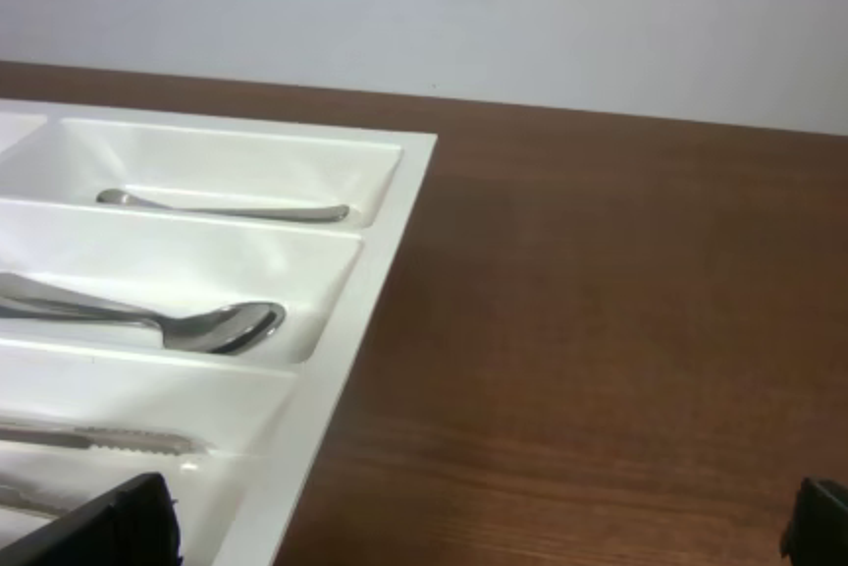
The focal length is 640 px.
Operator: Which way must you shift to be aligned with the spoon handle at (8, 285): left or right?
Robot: left
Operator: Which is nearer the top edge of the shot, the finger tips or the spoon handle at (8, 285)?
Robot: the spoon handle at (8, 285)
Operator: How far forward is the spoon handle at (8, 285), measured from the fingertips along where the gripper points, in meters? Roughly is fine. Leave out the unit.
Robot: 0.25
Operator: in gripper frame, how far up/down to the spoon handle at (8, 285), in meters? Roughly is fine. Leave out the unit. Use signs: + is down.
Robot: 0.08
